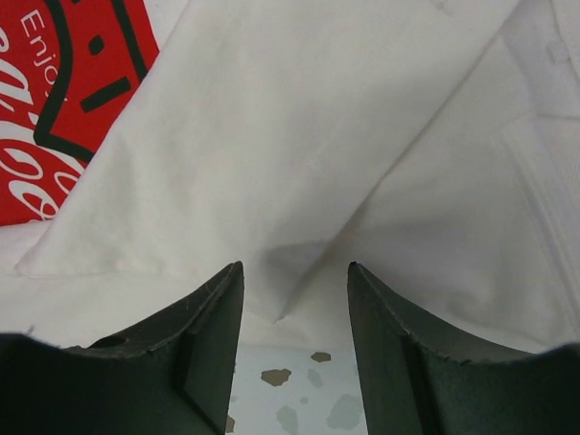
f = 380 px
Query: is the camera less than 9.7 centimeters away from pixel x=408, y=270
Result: No.
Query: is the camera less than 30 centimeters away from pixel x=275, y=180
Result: Yes.
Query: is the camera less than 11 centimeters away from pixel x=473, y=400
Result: Yes.
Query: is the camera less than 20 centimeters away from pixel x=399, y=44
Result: Yes.
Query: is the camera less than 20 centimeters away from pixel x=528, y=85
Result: Yes.
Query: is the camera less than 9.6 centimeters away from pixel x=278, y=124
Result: No.
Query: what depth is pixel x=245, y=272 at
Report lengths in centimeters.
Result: 18.4 centimeters.
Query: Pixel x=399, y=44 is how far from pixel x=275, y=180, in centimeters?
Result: 7.1 centimeters.
